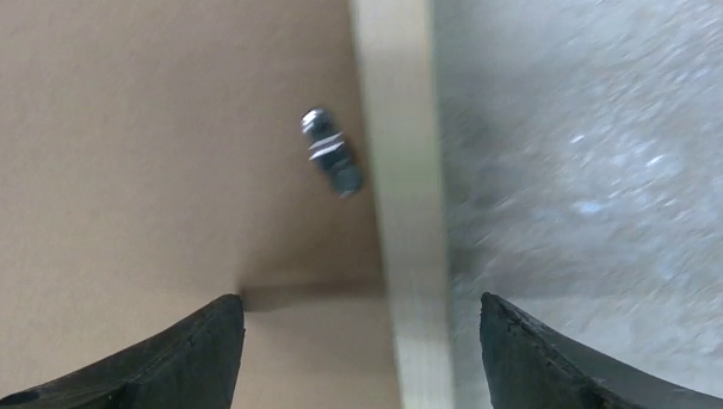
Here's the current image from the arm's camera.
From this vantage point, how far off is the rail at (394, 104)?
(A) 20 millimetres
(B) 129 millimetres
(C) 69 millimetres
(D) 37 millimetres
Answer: B
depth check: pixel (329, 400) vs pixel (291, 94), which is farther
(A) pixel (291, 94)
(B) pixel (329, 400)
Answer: B
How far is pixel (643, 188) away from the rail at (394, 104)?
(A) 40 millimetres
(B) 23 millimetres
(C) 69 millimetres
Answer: C
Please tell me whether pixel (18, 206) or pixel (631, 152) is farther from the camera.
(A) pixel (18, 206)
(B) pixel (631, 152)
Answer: A
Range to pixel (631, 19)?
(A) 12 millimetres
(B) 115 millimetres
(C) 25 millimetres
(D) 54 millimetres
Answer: B
